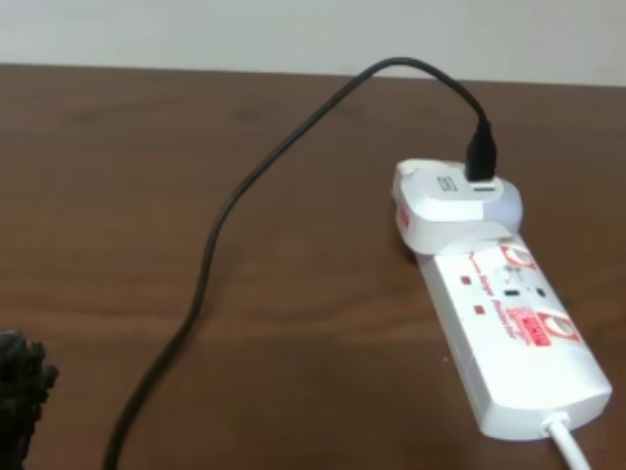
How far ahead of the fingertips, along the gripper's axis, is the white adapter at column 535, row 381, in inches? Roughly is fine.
6 in

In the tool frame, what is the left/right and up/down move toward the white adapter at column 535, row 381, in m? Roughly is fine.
Right by 0.09 m and down by 0.14 m

